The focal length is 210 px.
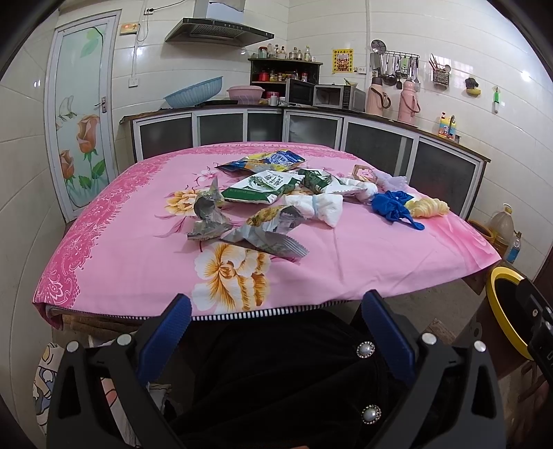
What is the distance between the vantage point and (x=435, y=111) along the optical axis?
122.7cm

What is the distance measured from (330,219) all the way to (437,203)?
9.97 inches

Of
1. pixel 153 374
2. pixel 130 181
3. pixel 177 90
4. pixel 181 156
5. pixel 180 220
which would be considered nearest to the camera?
pixel 153 374

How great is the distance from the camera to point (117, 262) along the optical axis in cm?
19.5

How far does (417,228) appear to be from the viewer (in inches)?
11.40

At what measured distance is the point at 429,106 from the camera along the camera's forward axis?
1.249 metres

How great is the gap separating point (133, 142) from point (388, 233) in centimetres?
149.4

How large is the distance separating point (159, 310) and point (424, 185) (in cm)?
158.2

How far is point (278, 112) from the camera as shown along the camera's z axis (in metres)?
1.808

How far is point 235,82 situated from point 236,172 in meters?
2.113

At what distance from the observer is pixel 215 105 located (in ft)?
4.495

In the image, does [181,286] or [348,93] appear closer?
[181,286]

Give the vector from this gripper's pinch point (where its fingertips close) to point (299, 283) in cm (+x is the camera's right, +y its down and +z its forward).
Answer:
(2.2, 1.1, 6.7)

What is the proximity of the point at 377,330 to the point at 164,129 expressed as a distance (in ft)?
5.298

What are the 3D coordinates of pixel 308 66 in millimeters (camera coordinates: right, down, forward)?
(376, -1981, 1897)

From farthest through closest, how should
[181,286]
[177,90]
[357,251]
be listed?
[177,90] > [357,251] > [181,286]

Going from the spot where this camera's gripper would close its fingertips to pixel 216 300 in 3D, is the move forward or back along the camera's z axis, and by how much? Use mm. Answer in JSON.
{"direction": "forward", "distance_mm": 58}

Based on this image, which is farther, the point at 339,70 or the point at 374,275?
the point at 339,70

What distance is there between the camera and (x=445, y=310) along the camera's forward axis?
761mm

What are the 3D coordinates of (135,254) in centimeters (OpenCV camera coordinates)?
(-16.5, 2.3, 20.9)

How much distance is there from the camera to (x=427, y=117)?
4.308 feet

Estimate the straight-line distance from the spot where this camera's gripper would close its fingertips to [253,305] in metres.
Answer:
0.075

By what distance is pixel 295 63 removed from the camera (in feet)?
6.179

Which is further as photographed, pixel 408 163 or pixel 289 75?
pixel 289 75

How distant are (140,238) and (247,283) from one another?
157 mm

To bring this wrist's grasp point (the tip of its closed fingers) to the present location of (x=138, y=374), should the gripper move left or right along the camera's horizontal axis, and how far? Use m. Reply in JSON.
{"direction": "left", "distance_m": 0.048}

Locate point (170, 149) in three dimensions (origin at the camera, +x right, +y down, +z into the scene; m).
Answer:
(-0.773, -0.630, 1.330)
